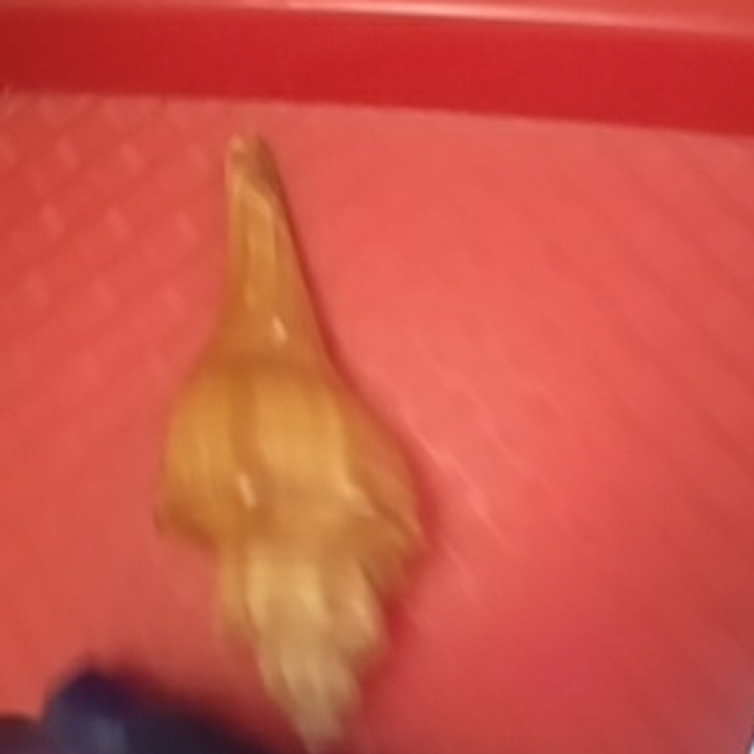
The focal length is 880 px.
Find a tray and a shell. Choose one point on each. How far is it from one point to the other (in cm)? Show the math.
Tray: at (742, 38), depth ≈ 11.6 cm
Shell: at (284, 466), depth ≈ 10.9 cm
Difference in the image plane ≈ 8.3 cm
Depth difference = 11.6 - 10.9 = 0.7 cm
Straight-line distance = √(difference in the image plane² + depth difference²) = √(8.3² + 0.7²) = 8.3 cm
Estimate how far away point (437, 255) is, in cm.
12.8
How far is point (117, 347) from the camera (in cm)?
12.9
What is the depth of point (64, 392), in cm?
12.8
